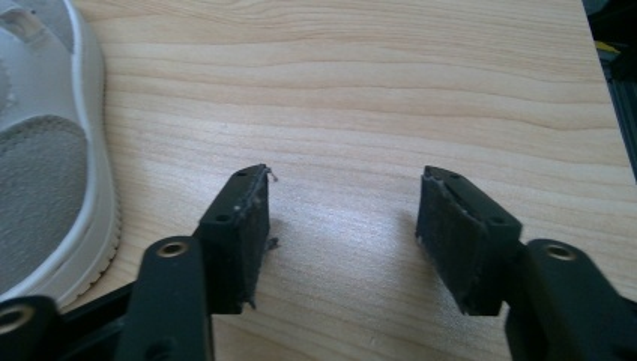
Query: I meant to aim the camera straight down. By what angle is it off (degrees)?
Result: Approximately 29°
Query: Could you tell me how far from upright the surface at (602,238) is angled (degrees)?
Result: Approximately 90°
